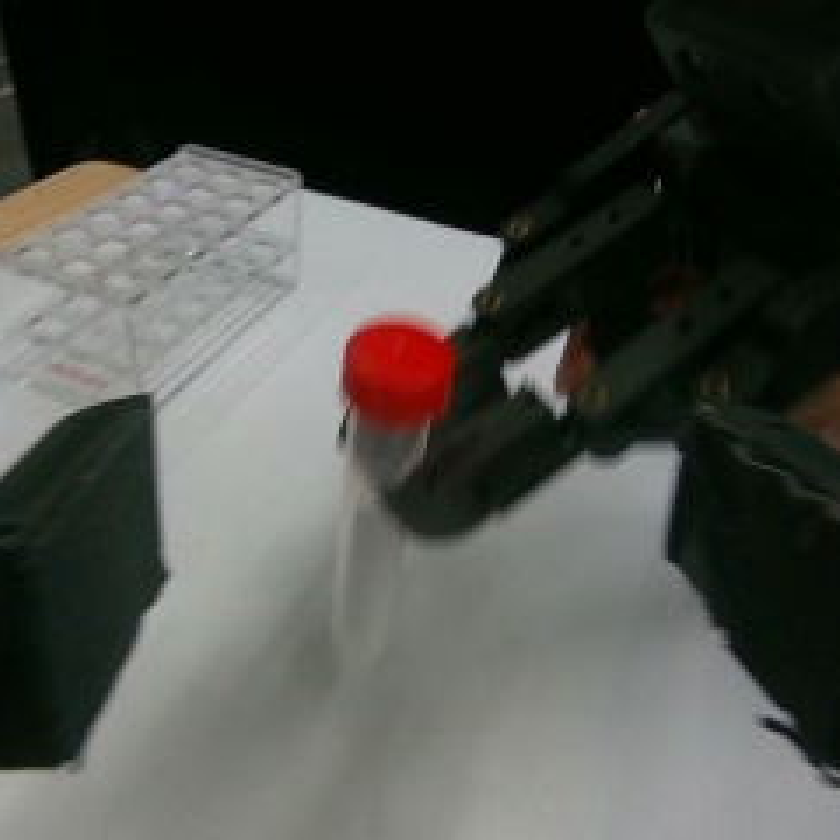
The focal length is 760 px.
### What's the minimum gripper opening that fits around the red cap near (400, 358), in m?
around 0.020 meters

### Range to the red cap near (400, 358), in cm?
around 14.9 centimeters

